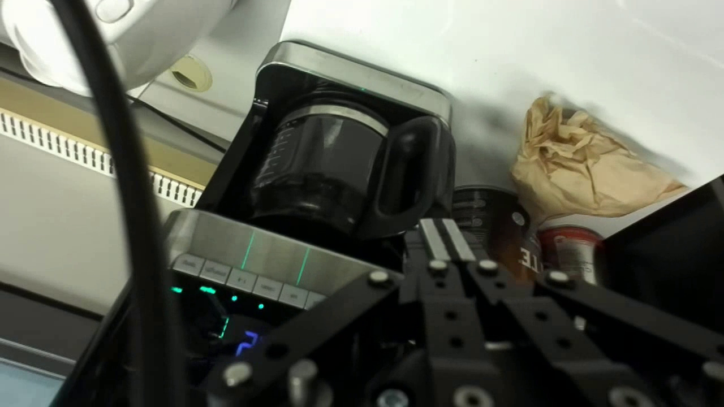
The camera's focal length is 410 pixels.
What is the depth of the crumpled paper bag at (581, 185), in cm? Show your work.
True span ≈ 9.6 cm
Endpoints: (558, 217), (615, 138)
Span in the image = sqrt((615 - 558)^2 + (217 - 138)^2) = 97 px
Distance from the camera = focal length * true span / span in the image = 410 * 9.6 / 97 = 40.6 cm
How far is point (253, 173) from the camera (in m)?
0.386
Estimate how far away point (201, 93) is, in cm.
70.7
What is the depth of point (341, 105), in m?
0.405
